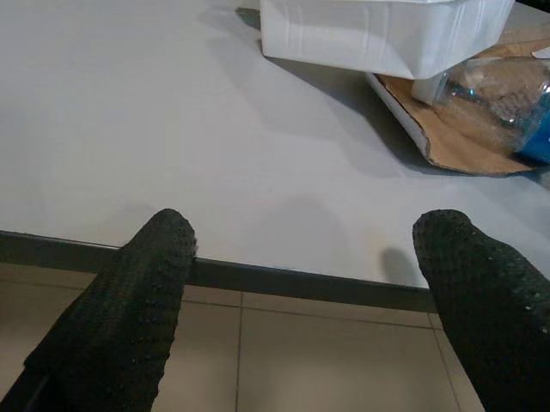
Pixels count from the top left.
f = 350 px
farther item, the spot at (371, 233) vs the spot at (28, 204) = the spot at (371, 233)
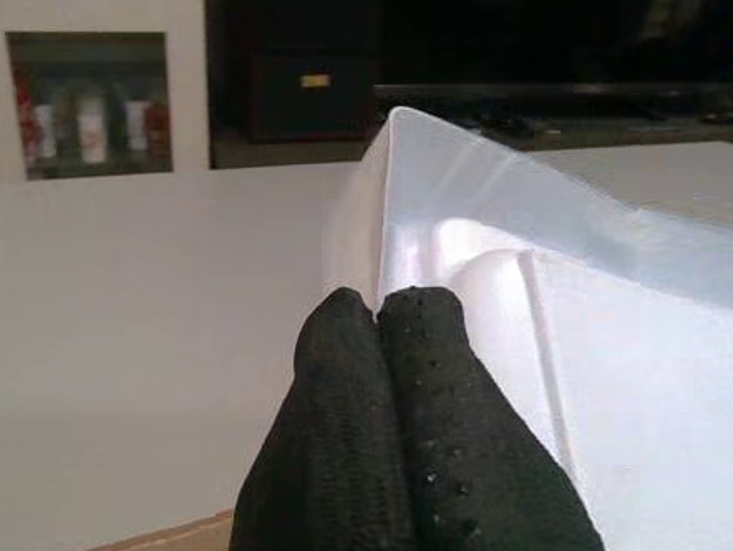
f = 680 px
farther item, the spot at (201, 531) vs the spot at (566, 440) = the spot at (201, 531)
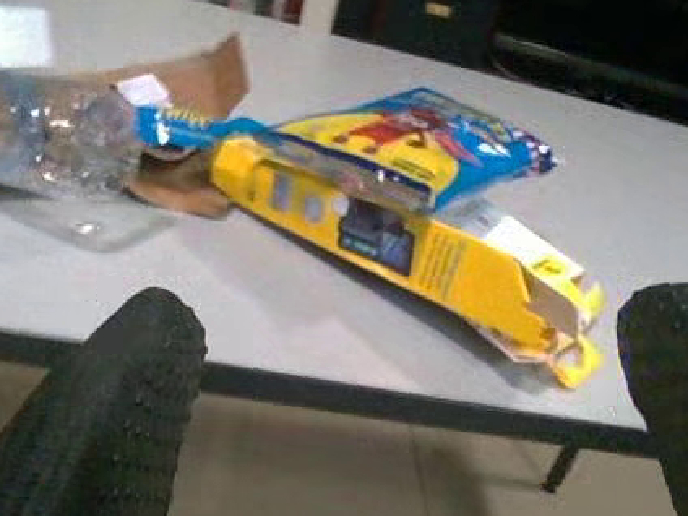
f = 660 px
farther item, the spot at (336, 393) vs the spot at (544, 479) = the spot at (544, 479)
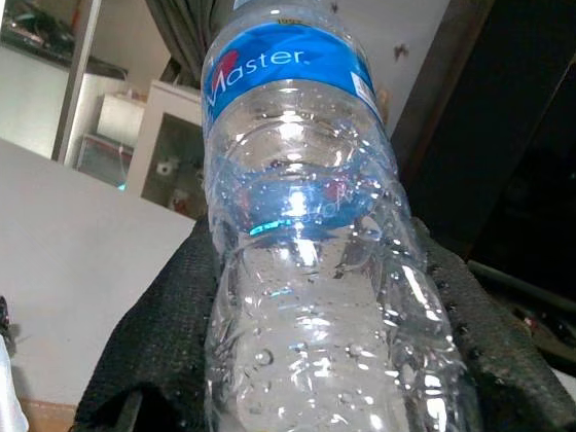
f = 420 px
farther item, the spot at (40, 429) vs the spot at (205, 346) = the spot at (40, 429)
